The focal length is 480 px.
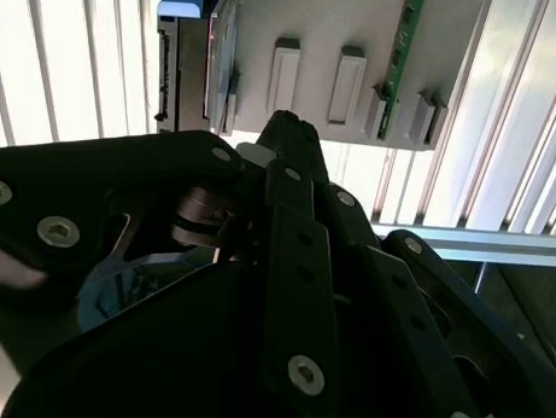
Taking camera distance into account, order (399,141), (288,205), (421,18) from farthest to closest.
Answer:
(399,141), (421,18), (288,205)

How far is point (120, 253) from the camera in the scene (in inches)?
3.88

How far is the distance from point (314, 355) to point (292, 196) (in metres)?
0.049

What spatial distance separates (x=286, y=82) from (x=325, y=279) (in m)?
0.279

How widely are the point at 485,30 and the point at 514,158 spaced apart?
0.117 metres

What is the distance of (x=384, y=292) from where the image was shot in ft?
0.297

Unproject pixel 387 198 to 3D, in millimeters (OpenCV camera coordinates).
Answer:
(96, -9, 426)

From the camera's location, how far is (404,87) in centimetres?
35.4

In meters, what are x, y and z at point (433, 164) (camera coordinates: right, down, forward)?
(0.130, -0.037, 0.404)

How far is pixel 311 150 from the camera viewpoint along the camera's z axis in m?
0.143

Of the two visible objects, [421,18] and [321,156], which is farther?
[421,18]

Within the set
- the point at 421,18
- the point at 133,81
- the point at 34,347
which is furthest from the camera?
the point at 133,81

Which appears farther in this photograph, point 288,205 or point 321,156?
point 321,156

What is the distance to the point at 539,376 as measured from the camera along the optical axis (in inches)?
3.72

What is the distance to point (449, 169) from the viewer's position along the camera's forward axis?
407mm

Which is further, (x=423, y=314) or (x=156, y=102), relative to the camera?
(x=156, y=102)

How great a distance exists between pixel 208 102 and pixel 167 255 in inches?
4.39

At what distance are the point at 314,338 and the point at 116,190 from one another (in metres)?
0.046

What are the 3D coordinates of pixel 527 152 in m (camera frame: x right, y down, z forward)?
(0.205, -0.047, 0.398)

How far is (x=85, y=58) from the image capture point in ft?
1.134

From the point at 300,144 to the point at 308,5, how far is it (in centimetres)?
21.1

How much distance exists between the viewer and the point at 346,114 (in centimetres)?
35.9

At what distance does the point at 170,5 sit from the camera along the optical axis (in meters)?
0.175
